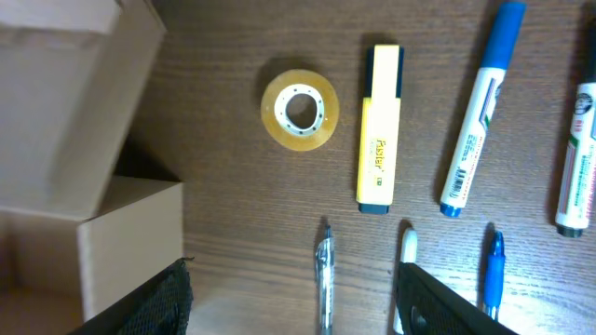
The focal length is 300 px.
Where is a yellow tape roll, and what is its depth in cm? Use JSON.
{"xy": [296, 82], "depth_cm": 20.8}
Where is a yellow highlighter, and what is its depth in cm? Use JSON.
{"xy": [382, 102], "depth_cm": 20.4}
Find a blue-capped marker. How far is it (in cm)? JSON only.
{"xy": [509, 17], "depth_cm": 18.3}
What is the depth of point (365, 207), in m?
0.222
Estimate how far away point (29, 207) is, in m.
0.166
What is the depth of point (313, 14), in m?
0.216
